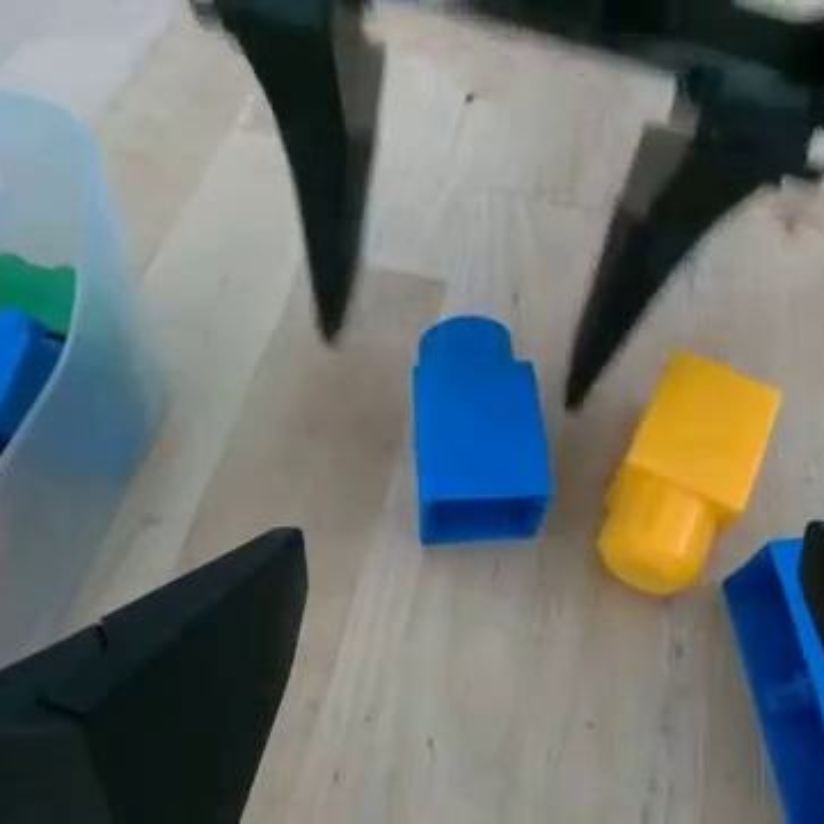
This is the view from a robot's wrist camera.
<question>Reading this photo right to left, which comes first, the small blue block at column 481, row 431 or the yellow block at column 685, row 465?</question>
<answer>the yellow block</answer>
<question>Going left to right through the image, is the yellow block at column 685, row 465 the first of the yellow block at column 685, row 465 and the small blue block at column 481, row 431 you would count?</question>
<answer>no</answer>
